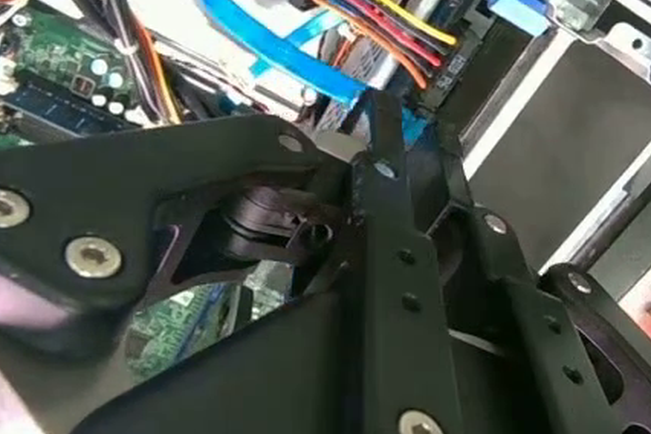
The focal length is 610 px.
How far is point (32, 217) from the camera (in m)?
0.069
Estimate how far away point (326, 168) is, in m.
0.114
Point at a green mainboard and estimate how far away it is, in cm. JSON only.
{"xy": [51, 49], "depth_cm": 30.9}
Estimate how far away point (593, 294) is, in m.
0.117
